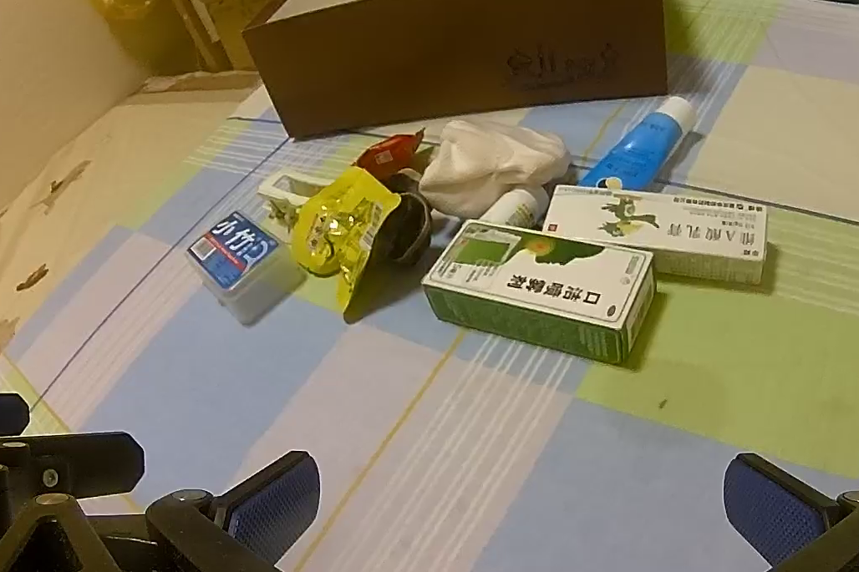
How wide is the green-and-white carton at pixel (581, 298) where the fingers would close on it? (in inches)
2.4 in

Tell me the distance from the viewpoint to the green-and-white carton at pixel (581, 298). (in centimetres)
31.4 cm

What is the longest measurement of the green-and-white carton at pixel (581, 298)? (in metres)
0.119 m

